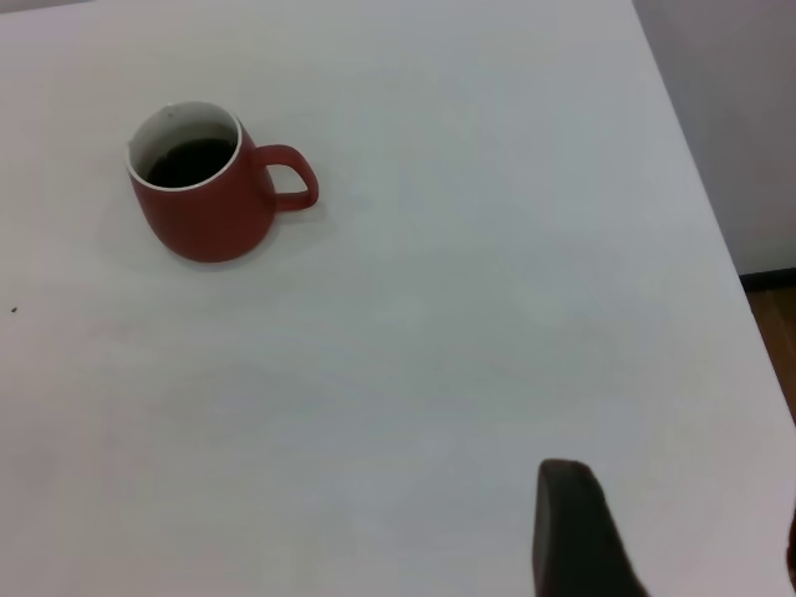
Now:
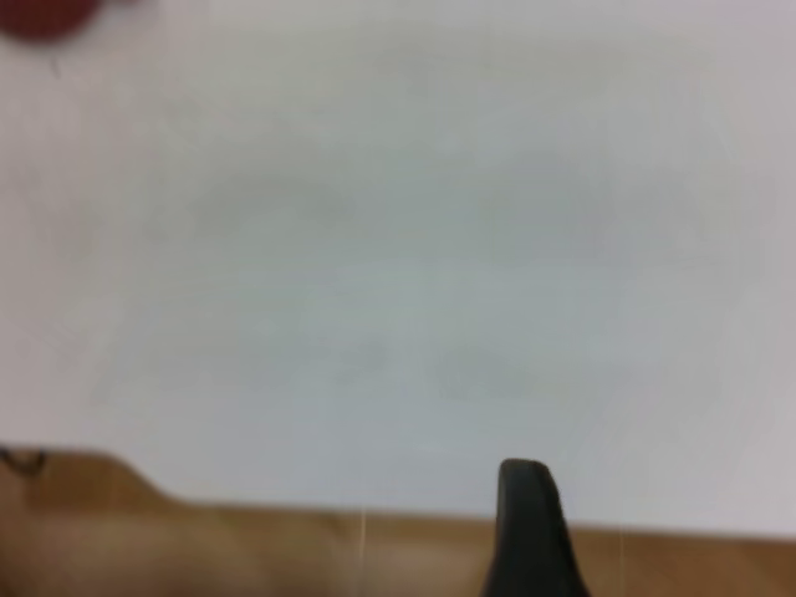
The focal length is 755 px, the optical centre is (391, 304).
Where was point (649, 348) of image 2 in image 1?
[578, 448]
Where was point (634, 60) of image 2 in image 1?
[511, 199]
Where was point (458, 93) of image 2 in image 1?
[363, 250]
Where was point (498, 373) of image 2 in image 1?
[443, 497]
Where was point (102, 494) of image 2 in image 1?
out of view
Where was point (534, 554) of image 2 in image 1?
on the gripper
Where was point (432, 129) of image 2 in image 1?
[345, 284]
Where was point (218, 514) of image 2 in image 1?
out of view
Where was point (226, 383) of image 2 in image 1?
[180, 556]
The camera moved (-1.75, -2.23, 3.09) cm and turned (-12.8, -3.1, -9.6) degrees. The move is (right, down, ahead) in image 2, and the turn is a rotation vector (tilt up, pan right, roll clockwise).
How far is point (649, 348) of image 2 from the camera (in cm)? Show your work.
In image 1: (578, 448)
Lens distortion: small
With the camera's turn undone = (578, 448) rotated by (12.8, 3.1, 9.6) degrees = (605, 311)
Shift in x = 605 - 649 = -44 px
Pixels from centre = 605 - 391 = 214 px
Depth = (focal length · move right - pixels from centre · move ahead) / shift = (755 · (-1.75) - 214 · 3.09) / (-44) = (-1321.25 - 661.26) / (-44) = -1982.51 / (-44) = 45.1 cm
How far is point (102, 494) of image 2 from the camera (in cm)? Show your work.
In image 1: out of view, so can't triangulate
Depth by eye ≈ 43.6 cm
